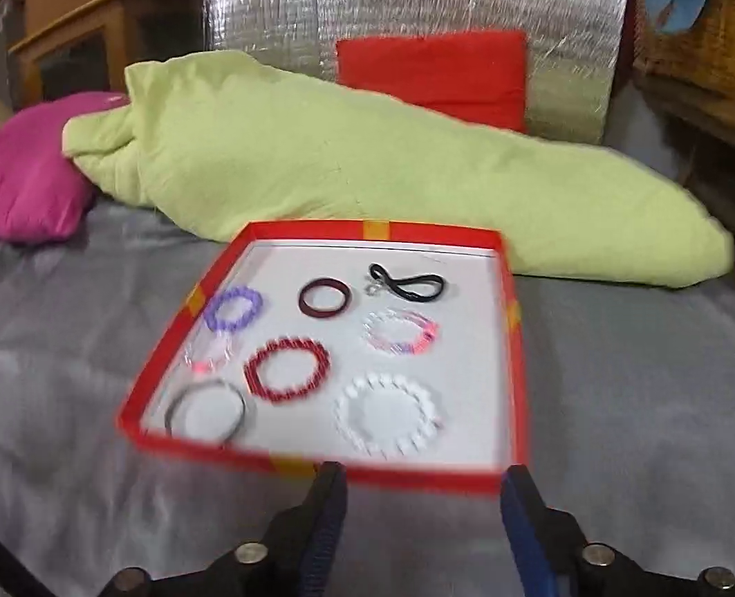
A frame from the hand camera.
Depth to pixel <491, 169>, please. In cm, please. From the lens, pixel <491, 169> is about 41.1 cm away.
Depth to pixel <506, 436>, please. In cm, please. From the lens, pixel <506, 436> is about 24.6 cm away.
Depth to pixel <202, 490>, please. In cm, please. From the lens, pixel <202, 490> is about 23.0 cm away.
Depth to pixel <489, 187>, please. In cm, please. From the lens, pixel <489, 187> is about 40.5 cm away.
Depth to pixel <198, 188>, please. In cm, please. From the lens, pixel <198, 188> is about 44.7 cm away.
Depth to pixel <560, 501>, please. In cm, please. From the lens, pixel <560, 501> is about 21.3 cm away.
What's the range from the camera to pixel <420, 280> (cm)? Pixel <420, 280> lies at roughly 37.5 cm from the camera.
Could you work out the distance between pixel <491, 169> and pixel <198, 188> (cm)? Pixel <491, 169> and pixel <198, 188> sit about 31.8 cm from each other.
